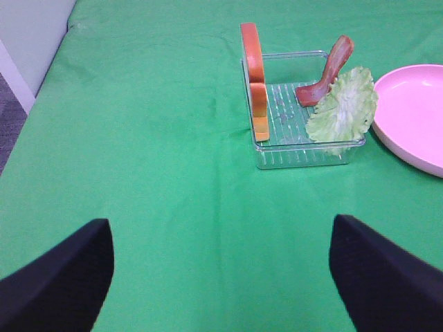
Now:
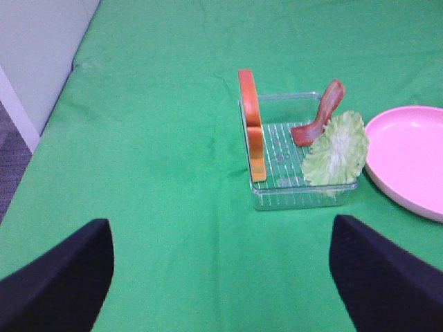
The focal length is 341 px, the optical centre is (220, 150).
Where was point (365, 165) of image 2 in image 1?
[373, 124]
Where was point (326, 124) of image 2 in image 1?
[332, 82]
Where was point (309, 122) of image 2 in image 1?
[314, 82]
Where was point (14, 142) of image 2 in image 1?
[13, 111]
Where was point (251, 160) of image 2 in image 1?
[254, 118]
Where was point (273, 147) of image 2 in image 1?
[276, 107]
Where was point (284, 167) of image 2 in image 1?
[288, 126]
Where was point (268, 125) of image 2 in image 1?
[271, 85]
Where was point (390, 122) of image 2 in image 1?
[399, 80]
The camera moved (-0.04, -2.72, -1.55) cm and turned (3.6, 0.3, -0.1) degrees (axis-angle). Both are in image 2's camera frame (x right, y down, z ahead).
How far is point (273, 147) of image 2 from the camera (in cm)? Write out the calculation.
In image 1: (276, 107)
Lens distortion: small
Without the rotation = (276, 107) rotated by (-3.6, -0.3, 0.1) degrees = (274, 129)
Disparity in y = 129 - 147 = -18 px
Pixels from centre = 129 - 150 = -21 px
Depth = (focal length * move down - pixels from centre * move ahead) / disparity = (341 * (-2.72) - (-21) * (-1.55)) / (-18) = (-927.52 - 32.55) / (-18) = -960.07 / (-18) = 53.3 cm
